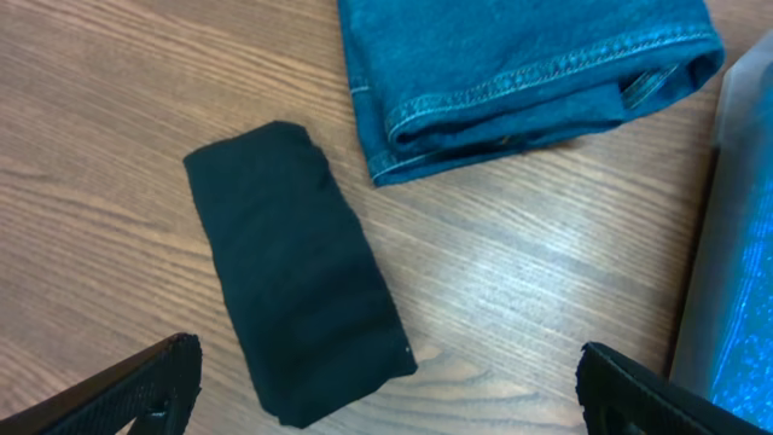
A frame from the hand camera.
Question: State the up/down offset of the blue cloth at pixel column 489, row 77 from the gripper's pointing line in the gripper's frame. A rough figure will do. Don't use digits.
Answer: up by five centimetres

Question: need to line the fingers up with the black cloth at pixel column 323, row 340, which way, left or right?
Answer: left

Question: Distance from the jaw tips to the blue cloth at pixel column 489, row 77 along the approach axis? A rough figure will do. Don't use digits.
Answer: sixteen centimetres

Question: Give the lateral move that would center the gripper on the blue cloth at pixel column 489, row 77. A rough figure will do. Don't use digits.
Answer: right by six centimetres

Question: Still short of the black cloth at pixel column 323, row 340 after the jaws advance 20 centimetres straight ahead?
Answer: no

